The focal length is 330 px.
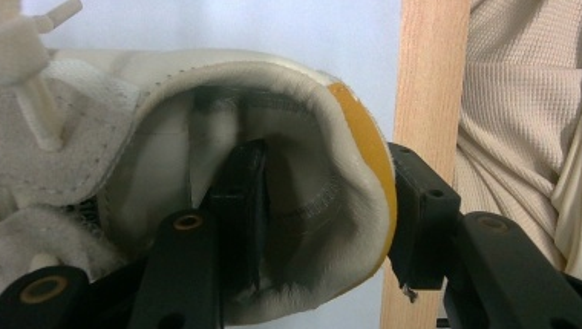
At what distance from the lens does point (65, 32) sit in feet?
0.362

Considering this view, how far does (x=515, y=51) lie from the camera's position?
0.201 metres

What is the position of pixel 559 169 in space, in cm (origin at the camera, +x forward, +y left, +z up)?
(20.8, -16.9, -0.3)

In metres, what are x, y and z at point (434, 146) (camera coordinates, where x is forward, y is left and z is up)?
(0.161, -0.069, 0.009)

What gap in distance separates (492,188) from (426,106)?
11.5 cm

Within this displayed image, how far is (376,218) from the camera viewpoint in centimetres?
7.2

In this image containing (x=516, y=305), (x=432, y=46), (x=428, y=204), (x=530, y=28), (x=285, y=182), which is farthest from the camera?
(x=530, y=28)

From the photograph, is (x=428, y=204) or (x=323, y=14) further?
(x=323, y=14)

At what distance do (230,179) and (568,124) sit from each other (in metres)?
0.225

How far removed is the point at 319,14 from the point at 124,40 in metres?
0.070

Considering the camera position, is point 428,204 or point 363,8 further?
point 363,8

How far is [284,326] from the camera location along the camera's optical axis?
14.2cm

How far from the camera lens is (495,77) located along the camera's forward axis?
0.677ft

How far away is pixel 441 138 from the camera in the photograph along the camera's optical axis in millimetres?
161

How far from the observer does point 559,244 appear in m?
0.218

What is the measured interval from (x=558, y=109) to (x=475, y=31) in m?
0.070

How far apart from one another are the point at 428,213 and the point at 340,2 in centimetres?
8.7

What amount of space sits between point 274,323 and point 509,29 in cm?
22.0

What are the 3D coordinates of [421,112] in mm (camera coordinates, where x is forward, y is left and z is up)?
(157, -62, 25)

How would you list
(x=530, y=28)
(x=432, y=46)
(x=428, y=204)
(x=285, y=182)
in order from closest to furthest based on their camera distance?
(x=428, y=204) < (x=285, y=182) < (x=432, y=46) < (x=530, y=28)

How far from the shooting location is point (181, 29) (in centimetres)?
11.5

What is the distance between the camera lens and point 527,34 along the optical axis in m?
0.198

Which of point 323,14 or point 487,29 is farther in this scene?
point 487,29
